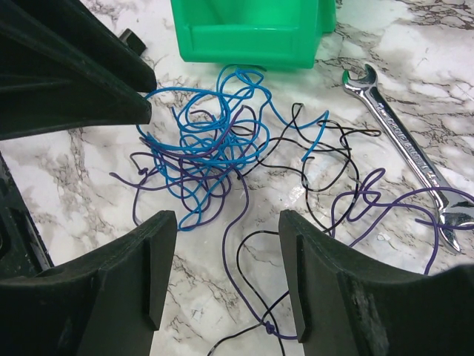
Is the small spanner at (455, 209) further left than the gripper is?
nope
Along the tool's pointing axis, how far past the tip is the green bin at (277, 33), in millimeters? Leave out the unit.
135
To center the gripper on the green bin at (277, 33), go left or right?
right
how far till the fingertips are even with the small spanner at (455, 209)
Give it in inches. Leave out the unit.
0.6
